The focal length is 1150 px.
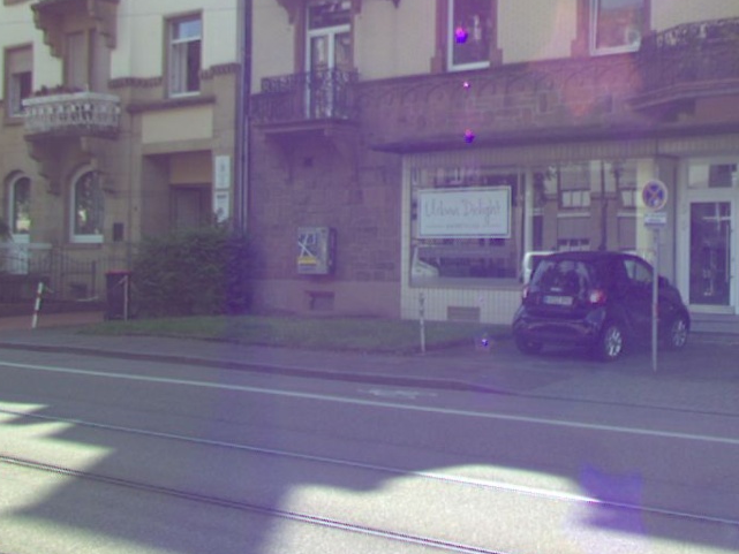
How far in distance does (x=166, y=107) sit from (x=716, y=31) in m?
15.6

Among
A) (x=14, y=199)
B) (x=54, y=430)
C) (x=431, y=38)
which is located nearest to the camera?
(x=54, y=430)

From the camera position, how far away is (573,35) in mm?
21473

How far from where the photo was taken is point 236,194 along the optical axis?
90.5ft

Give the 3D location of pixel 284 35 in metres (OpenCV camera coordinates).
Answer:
(-1.94, -5.48, 26.77)

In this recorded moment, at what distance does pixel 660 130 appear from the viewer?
19.3 meters

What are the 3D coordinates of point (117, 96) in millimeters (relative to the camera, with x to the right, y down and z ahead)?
(-6504, -4585, 30380)

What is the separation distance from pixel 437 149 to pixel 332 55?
15.8 ft

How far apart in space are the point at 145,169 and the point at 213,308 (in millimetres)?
5579

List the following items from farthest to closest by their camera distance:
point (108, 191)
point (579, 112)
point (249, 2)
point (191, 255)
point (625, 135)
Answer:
point (108, 191) → point (249, 2) → point (191, 255) → point (579, 112) → point (625, 135)

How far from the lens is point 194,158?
28.5 m

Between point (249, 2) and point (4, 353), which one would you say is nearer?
point (4, 353)

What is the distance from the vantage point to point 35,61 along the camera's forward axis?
3364 cm

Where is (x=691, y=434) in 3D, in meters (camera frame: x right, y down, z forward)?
(3.12, 1.48, 10.95)

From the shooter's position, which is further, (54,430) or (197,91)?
(197,91)

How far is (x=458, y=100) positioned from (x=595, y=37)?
3.22 meters

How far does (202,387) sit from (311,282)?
11.3 m

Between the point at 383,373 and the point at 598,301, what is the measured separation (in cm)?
321

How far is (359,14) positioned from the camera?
82.5 feet

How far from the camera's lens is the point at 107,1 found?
99.1ft

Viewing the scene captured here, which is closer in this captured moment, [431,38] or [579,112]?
[579,112]

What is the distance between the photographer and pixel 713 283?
22.5 meters

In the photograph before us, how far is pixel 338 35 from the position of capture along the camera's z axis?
85.0ft
